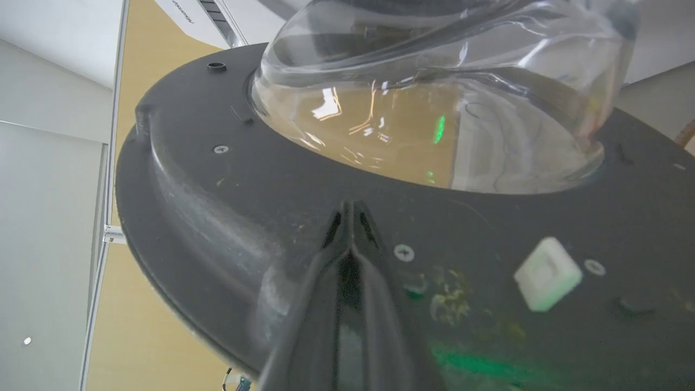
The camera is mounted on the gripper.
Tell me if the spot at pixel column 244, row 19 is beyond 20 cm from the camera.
yes
